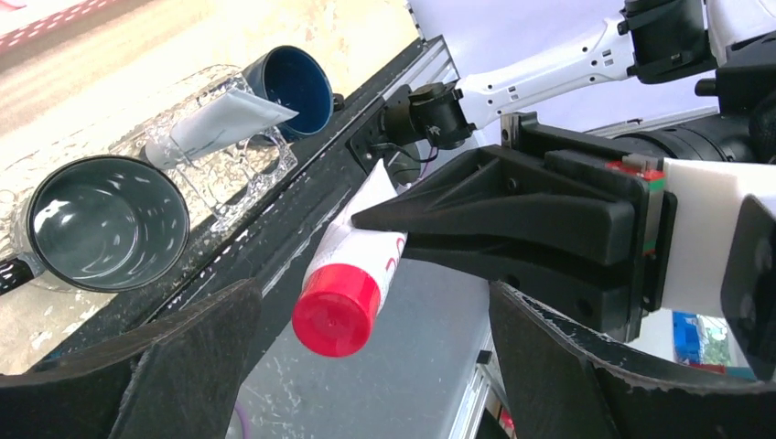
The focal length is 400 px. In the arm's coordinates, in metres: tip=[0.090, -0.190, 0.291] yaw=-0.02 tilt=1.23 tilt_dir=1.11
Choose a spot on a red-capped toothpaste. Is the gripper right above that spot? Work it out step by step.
Red-capped toothpaste: pixel (355, 261)
Going straight down, the gripper lands at: (373, 286)
Gap right in the picture ≈ -0.010 m
Gap up in the picture ≈ 0.009 m
Picture right, in the arm's axes = (cos(yaw), sin(yaw)) = (cos(-0.02), sin(-0.02)) = (1.000, -0.020)
Picture up, in the arm's axes = (-sin(yaw), cos(yaw)) = (0.020, 1.000)
Move = gap right × picture right + gap up × picture up = -0.010 × (1.000, -0.020) + 0.009 × (0.020, 1.000) = (-0.010, 0.009) m
Target = tip + move = (0.090, -0.190) + (-0.010, 0.009) = (0.080, -0.181) m
Distance to move = √((-0.010)² + 0.009²) = 0.013 m
Lined up (within 0.02 m)? 0.013 < 0.02, so yes
